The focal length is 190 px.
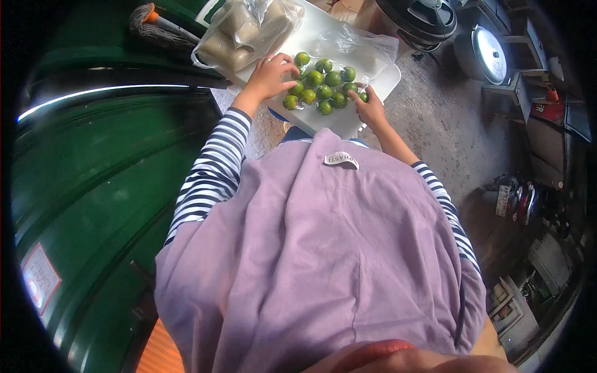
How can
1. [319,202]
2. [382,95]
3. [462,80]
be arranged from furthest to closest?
[462,80]
[382,95]
[319,202]

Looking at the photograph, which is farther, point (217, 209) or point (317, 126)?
point (317, 126)

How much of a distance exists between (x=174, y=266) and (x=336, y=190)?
0.197 metres

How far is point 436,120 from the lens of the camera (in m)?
1.236

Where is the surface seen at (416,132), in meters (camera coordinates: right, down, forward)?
(0.892, -0.462, 1.276)

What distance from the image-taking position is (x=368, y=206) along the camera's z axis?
0.656 ft

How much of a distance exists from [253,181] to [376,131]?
0.327 meters

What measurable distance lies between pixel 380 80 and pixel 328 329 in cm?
58.9

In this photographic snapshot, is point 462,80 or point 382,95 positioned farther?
point 462,80

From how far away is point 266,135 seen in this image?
4.283ft

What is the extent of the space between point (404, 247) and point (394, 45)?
0.492m

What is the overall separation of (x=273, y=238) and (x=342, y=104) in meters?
0.418

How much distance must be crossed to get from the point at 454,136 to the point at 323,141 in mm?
1713

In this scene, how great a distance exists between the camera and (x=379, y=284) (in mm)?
137

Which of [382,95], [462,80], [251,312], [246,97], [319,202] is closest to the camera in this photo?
[251,312]

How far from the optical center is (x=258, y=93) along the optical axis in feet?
1.196

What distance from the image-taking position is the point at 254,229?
0.165 m

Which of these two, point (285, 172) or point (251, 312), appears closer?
point (251, 312)

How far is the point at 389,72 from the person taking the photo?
440 mm

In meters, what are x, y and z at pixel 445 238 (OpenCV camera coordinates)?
(0.163, 0.056, 0.173)

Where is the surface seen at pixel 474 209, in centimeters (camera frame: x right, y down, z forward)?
(203.9, 22.8, 160.8)

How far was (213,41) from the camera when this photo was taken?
13.84 inches

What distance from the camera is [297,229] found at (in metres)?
0.166
